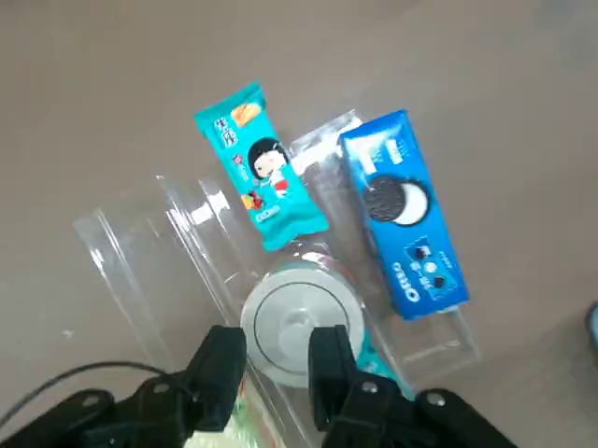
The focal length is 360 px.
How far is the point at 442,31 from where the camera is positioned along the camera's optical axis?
0.379 m

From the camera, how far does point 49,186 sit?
40.8 cm

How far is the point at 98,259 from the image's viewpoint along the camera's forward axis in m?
0.411

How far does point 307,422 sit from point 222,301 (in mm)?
169

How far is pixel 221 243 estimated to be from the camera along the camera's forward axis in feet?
1.322

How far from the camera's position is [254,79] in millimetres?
390

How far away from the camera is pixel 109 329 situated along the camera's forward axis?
416mm

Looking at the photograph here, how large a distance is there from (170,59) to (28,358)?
0.385 meters

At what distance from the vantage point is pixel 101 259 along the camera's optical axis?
0.411 m

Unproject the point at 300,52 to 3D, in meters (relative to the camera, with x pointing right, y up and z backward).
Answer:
(-0.002, 0.188, -0.386)

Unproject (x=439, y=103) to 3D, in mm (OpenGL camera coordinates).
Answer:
(147, 133, -383)

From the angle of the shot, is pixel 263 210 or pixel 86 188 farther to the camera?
pixel 86 188

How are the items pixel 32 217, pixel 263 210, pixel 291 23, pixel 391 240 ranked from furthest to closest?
1. pixel 32 217
2. pixel 291 23
3. pixel 391 240
4. pixel 263 210

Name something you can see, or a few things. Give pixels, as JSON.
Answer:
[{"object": "clear rack", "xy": [178, 245]}]

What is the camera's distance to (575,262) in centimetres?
38.8

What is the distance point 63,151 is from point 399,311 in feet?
1.312

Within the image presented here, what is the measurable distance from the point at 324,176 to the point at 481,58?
0.679ft
